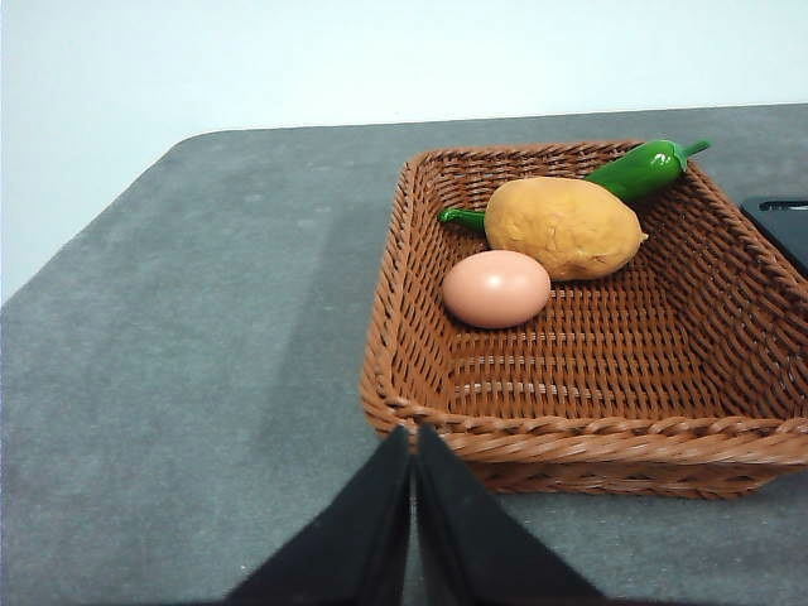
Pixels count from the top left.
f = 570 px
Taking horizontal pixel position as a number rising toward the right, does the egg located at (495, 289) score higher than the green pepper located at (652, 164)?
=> no
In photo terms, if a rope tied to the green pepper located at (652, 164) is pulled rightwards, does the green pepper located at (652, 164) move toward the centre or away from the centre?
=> away from the centre
